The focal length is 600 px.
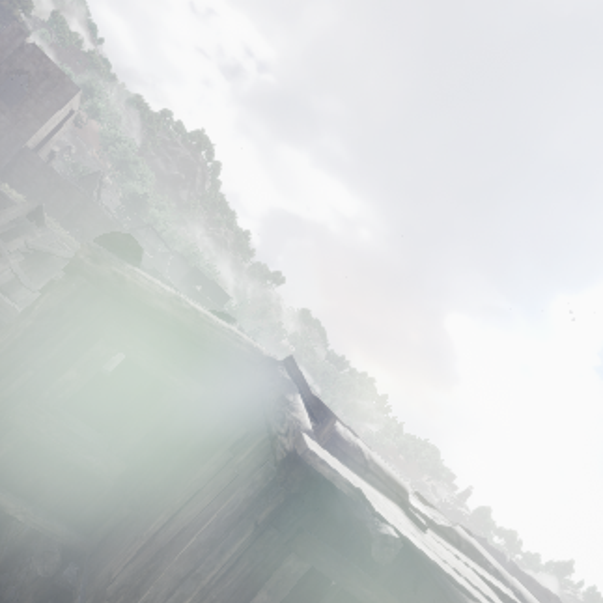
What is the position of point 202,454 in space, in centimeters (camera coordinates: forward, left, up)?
(661, 112, -176)

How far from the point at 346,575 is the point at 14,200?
138ft

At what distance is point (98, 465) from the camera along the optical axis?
6.57 meters

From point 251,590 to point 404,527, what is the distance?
1498mm

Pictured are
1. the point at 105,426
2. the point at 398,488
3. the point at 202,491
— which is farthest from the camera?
the point at 105,426

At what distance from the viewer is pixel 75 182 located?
79.3 metres

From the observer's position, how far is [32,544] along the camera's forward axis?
8.19 meters

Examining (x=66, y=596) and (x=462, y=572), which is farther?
(x=66, y=596)

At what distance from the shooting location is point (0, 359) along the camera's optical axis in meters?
6.25

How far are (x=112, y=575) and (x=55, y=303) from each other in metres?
2.85

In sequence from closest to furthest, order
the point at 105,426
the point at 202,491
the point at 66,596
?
the point at 202,491 → the point at 66,596 → the point at 105,426

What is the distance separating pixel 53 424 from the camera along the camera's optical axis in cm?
640

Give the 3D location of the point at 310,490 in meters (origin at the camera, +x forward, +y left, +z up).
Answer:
(5.02, -0.08, -1.66)

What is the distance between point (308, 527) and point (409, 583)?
127cm

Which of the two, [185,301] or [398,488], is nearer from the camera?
[398,488]

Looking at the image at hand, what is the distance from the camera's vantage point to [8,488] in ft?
20.8

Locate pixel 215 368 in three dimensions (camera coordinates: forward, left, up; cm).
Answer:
(708, 101, -84)

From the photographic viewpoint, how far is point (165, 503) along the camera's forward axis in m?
6.19

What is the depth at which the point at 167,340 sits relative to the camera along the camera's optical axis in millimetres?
6870

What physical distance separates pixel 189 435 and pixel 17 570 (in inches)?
127

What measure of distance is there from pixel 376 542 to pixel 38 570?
13.8ft

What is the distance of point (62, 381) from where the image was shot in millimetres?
6453

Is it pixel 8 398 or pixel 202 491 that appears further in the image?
pixel 8 398
